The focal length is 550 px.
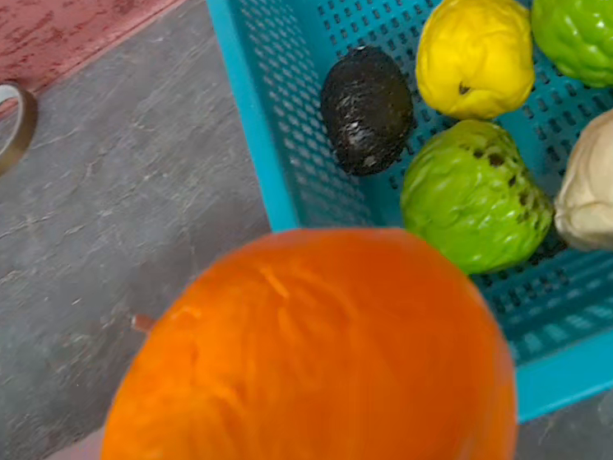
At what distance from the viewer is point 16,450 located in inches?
16.41

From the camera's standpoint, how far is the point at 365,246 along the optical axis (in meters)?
0.077

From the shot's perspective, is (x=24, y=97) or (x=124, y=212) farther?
(x=24, y=97)

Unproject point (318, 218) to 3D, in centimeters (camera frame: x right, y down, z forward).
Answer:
(0.6, -0.6, 27.9)

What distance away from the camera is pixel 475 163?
26.4 centimetres

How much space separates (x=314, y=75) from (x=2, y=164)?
1.036 feet

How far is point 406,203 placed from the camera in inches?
11.43

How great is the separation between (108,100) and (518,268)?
0.368 m

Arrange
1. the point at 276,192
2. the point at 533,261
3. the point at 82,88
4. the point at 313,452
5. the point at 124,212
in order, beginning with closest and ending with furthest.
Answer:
the point at 313,452 < the point at 276,192 < the point at 533,261 < the point at 124,212 < the point at 82,88

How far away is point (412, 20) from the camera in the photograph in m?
0.384

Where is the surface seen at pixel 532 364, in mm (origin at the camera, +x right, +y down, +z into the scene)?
(81, 44, 202)

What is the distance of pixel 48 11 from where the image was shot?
491 millimetres

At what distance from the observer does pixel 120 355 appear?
1.328ft

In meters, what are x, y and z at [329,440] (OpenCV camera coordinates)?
(0.003, 0.021, 0.063)

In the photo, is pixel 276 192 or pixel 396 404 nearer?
pixel 396 404

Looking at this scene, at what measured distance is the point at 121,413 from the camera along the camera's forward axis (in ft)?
0.241

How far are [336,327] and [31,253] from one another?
1.530ft

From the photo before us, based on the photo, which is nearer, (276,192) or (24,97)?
(276,192)

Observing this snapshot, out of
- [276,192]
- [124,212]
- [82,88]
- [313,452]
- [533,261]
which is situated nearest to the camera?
[313,452]

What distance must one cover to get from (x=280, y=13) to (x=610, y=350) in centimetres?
29.1

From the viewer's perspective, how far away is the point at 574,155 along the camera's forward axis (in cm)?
27.3

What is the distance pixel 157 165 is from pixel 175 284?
0.319 feet

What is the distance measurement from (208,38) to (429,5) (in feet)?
0.620
